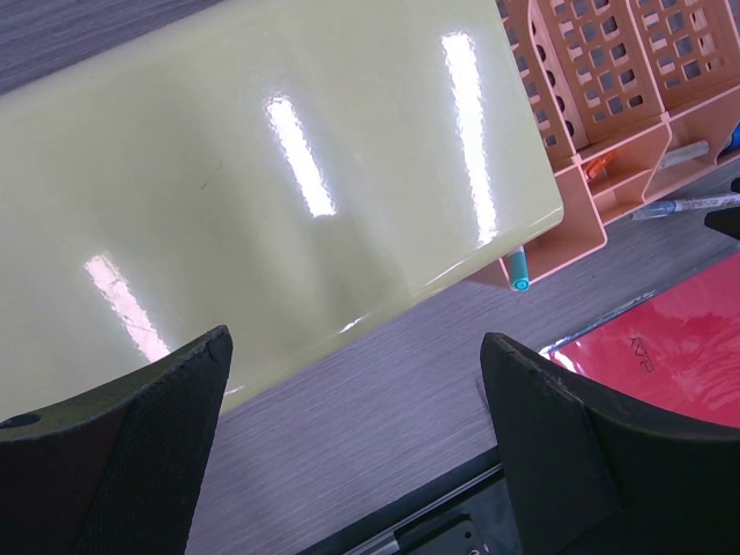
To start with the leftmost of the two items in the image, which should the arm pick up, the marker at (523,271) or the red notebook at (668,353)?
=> The marker
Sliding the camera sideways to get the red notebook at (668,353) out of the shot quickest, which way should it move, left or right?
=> Left
